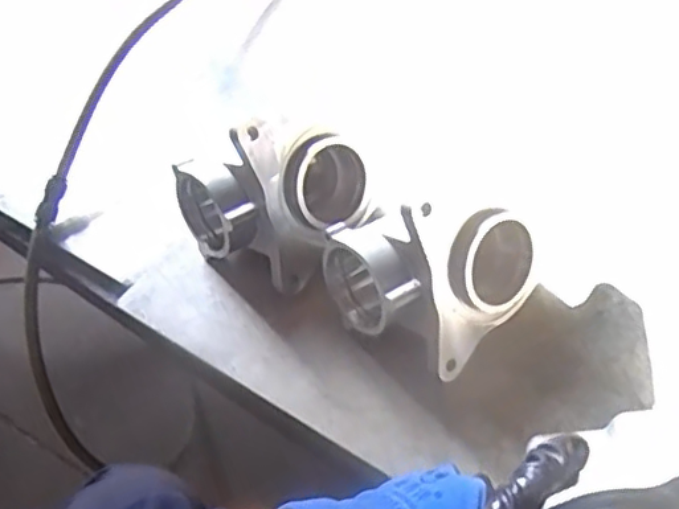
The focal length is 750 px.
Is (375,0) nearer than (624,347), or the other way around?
(624,347)

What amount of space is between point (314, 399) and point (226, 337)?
8.3 centimetres

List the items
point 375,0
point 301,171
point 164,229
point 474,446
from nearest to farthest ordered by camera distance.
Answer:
point 474,446
point 301,171
point 375,0
point 164,229

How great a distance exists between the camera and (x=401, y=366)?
1.784 ft

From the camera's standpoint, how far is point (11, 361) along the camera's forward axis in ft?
3.80

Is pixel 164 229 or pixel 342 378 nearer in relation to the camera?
pixel 342 378

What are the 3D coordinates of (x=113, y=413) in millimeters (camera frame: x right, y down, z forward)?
(-309, 217, 1036)

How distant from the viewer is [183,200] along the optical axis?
0.59 metres

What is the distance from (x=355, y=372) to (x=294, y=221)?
0.13 metres

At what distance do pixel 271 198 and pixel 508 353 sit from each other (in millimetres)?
209

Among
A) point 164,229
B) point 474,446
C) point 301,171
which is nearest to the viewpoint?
point 474,446

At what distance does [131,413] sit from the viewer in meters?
1.03

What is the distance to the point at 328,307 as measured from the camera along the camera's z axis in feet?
1.92

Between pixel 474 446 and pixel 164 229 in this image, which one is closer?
pixel 474 446

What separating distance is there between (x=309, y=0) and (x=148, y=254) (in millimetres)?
401

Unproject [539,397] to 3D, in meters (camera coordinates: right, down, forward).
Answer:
(0.141, 0.101, 0.530)

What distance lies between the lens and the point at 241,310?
0.59 m

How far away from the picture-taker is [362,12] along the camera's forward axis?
33.13 inches

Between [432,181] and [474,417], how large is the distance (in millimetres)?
435

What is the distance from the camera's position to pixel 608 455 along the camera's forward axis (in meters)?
0.46

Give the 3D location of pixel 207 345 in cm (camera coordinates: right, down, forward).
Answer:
(-10.0, 6.9, 57.1)

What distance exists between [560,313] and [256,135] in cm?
26.2

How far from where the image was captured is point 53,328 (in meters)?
1.06
